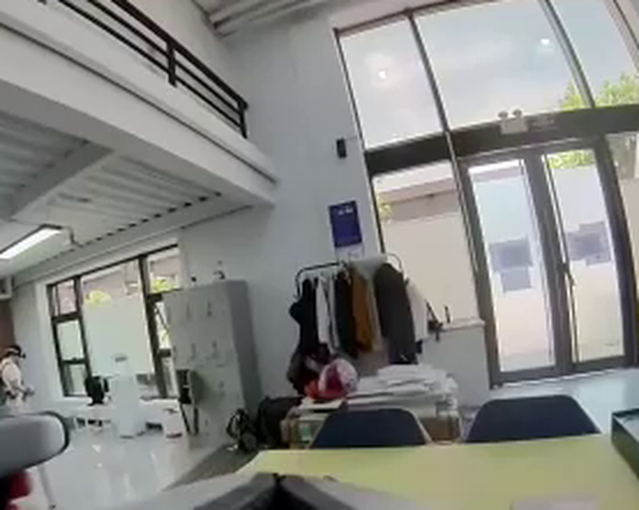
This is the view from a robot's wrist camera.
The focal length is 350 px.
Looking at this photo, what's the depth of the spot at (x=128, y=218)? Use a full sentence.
In camera coordinates, the spot at (x=128, y=218) has a depth of 3.958 metres.
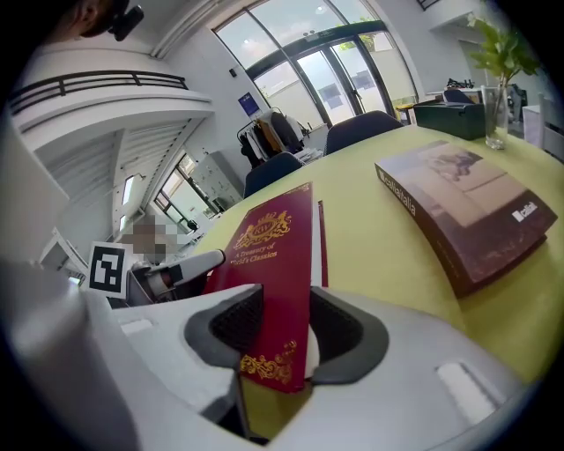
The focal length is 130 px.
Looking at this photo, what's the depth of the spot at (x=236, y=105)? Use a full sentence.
In camera coordinates, the spot at (x=236, y=105) has a depth of 2.204 metres.
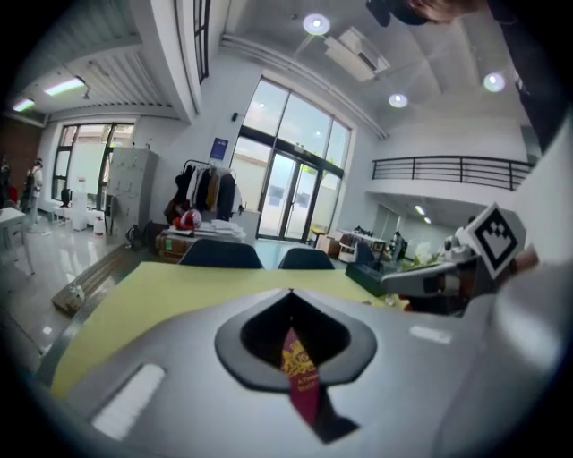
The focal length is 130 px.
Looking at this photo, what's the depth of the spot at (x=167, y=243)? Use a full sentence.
In camera coordinates, the spot at (x=167, y=243) has a depth of 1.431 metres.
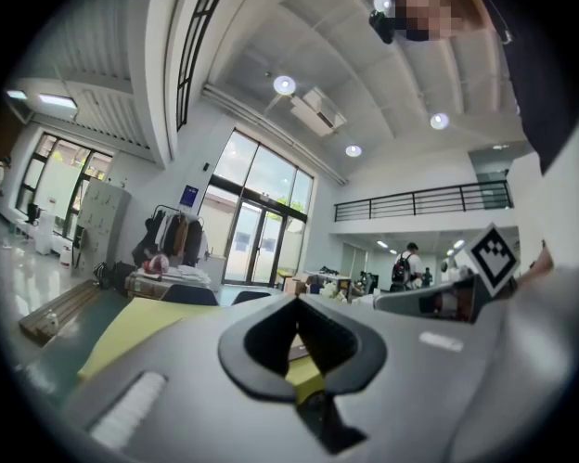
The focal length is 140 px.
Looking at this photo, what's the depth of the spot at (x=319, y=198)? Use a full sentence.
In camera coordinates, the spot at (x=319, y=198) has a depth of 5.332 metres.
